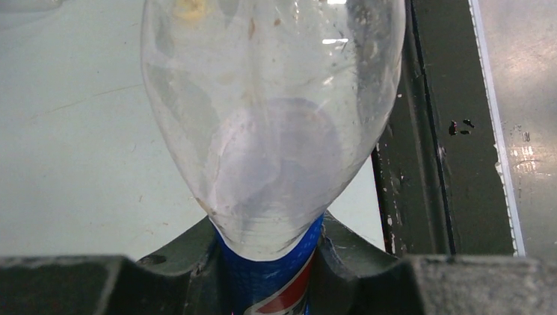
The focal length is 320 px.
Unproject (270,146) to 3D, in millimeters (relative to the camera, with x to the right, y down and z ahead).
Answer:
(-2, -2, 70)

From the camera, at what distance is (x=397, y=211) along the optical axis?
0.323 metres

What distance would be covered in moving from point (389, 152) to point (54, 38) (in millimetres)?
379

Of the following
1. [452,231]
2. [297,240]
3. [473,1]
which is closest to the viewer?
[297,240]

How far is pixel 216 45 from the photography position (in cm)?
6.9

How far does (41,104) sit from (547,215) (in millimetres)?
535

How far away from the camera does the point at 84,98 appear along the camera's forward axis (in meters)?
0.342

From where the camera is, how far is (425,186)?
1.057 feet

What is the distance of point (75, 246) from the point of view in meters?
0.331

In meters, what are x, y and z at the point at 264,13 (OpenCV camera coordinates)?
(-0.003, -0.030, 0.066)

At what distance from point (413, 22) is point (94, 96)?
346mm

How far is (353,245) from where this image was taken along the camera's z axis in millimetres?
84

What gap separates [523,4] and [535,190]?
195 millimetres

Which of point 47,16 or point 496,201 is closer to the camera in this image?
point 496,201

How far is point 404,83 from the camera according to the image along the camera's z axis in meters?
0.331

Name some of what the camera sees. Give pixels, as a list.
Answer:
- clear shoulder [273, 113]

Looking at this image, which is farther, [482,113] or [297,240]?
[482,113]

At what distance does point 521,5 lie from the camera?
33.5 cm
